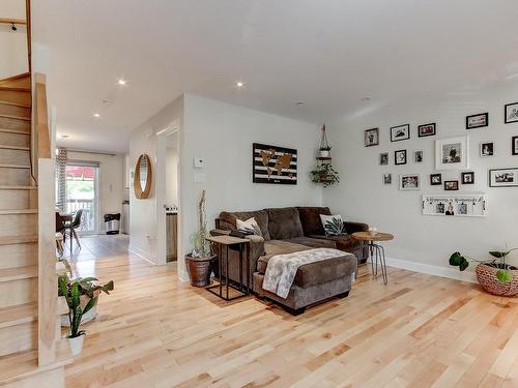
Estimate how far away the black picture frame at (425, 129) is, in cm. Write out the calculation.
Endpoints: (417, 131), (436, 128)
Actual span ≈ 25.7 cm
Span in the image = √((436 − 417)² + (131 − 128)²) = 19 px
Focal length ≈ 280 px
Depth = focal length × actual span / span in the image = 280 × 25.7 / 19 = 378.7 cm
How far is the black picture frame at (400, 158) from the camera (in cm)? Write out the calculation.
Endpoints: (400, 149), (400, 165)
Actual span ≈ 22.4 cm
Span in the image = 165 − 149 = 16 px
Depth = focal length × actual span / span in the image = 280 × 22.4 / 16 = 392.0 cm
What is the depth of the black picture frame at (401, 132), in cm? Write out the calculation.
Endpoints: (389, 132), (410, 132)
Actual span ≈ 29.7 cm
Span in the image = 410 − 389 = 21 px
Depth = focal length × actual span / span in the image = 280 × 29.7 / 21 = 396.0 cm
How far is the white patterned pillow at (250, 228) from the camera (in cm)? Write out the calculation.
Endpoints: (236, 224), (261, 231)
Actual span ≈ 32.4 cm
Span in the image = √((261 − 236)² + (231 − 224)²) = 26 px
Depth = focal length × actual span / span in the image = 280 × 32.4 / 26 = 348.9 cm
